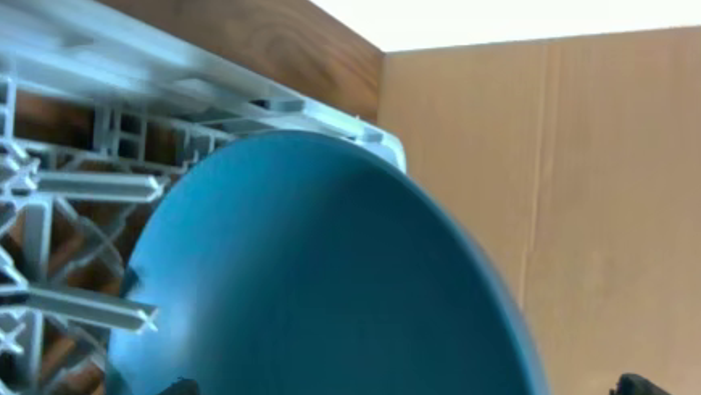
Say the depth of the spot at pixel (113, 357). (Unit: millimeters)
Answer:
Close to 227 mm.
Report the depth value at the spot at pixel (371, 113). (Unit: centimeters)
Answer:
It's 55.9 cm away.
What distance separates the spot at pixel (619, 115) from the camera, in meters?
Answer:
Somewhere near 0.440 m.
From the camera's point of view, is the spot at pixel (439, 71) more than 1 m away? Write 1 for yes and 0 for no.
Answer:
0
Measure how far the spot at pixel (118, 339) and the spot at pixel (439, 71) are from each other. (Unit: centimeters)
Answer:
Roughly 40.6 cm.
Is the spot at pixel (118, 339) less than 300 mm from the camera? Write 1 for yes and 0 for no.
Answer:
1
